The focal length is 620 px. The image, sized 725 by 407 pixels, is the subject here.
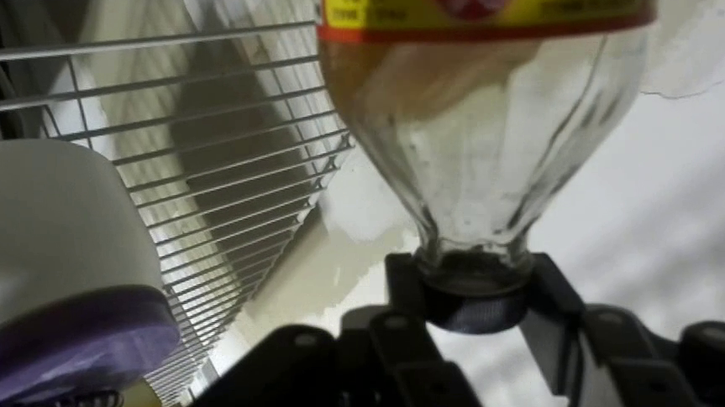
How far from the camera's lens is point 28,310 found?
0.206 m

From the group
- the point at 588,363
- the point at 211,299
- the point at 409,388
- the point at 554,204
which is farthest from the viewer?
the point at 211,299

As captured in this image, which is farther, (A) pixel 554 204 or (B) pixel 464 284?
(A) pixel 554 204

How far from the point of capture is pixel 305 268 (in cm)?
57.1

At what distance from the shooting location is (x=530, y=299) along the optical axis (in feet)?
0.511

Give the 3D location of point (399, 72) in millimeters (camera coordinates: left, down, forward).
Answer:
(-7, -26, 125)

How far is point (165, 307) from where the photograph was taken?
248mm

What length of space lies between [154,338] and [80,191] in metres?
0.063

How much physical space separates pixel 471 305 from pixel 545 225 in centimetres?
22.5

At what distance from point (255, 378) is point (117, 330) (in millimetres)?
134

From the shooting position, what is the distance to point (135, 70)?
76.3cm

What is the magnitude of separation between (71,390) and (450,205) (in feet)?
0.556

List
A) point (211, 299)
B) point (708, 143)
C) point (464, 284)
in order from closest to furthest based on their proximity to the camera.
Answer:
point (464, 284), point (708, 143), point (211, 299)

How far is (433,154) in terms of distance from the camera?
13.5cm

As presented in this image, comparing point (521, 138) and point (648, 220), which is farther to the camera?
point (648, 220)

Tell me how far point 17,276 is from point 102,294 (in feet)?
0.091

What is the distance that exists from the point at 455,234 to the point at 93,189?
0.157 m

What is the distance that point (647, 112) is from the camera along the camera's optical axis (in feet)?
0.972

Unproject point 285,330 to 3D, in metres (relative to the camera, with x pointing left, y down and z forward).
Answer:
(0.015, 0.025, 0.120)

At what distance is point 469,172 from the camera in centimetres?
13.6

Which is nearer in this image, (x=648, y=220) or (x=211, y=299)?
(x=648, y=220)

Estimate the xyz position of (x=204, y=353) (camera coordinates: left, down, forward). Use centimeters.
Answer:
(20.5, 19.6, 79.5)

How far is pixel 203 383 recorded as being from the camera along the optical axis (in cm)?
84.6
